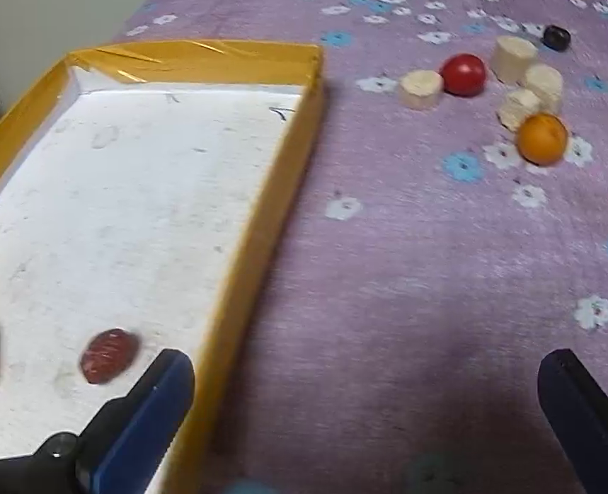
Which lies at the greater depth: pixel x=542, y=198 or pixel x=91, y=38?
Pixel x=91, y=38.
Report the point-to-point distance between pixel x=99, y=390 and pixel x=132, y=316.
Roughly 4.1 centimetres.
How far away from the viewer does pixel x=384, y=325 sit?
Roughly 18.6 centimetres.
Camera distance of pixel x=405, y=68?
Roughly 30.3 centimetres.
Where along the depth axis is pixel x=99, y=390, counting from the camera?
Roughly 18.0 centimetres.
